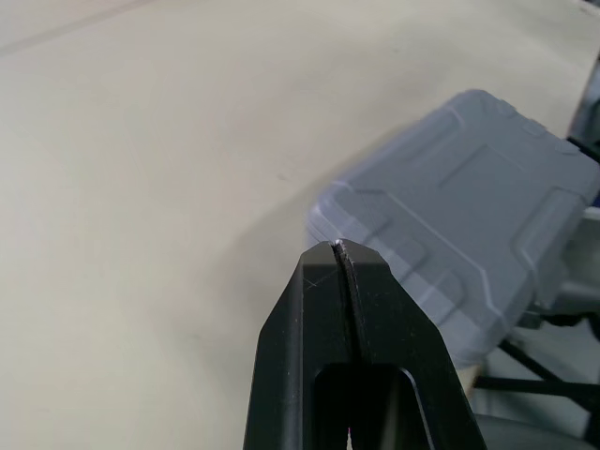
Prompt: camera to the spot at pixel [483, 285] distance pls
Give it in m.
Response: 0.171 metres

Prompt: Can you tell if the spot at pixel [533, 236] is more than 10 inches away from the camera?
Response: nope

